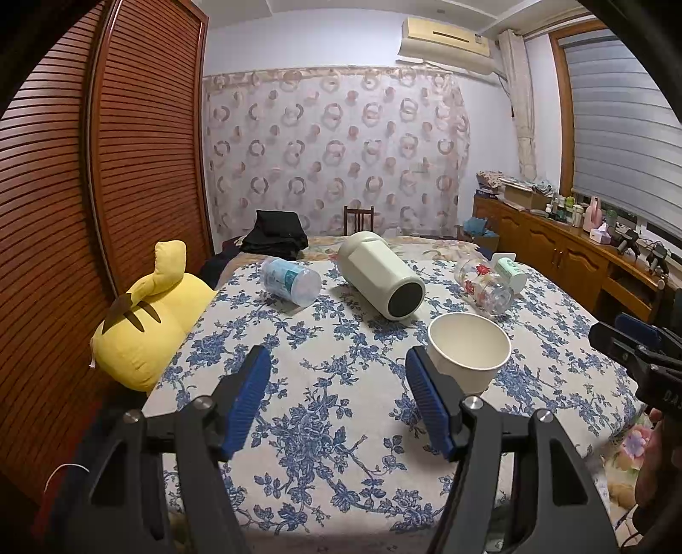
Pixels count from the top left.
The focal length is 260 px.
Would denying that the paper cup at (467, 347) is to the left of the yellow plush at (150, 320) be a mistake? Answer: No
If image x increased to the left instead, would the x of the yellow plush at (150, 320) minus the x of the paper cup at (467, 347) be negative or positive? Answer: Positive
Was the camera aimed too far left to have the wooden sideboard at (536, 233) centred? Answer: Yes
